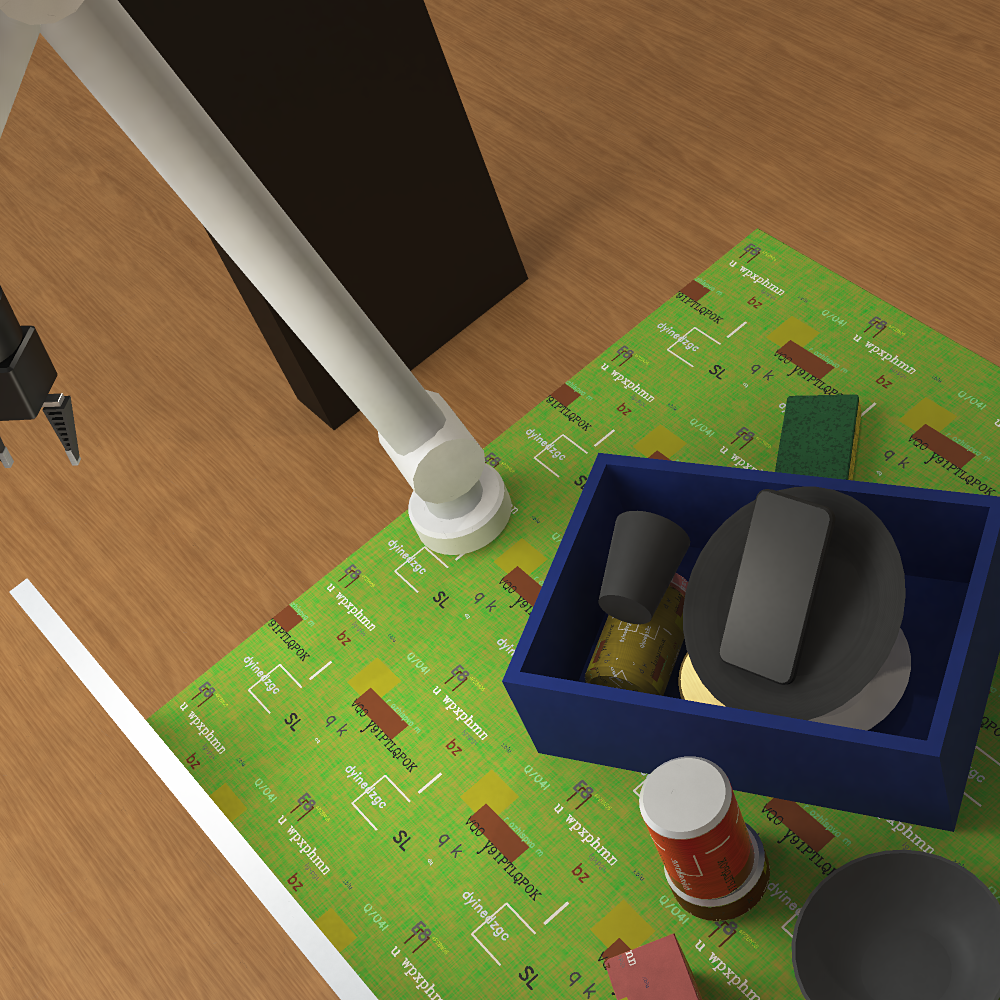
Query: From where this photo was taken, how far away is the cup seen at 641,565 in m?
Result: 1.61
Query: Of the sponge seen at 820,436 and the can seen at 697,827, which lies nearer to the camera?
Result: can
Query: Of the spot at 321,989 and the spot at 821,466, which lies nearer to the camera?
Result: spot at 821,466
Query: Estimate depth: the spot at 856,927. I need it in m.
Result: 1.47
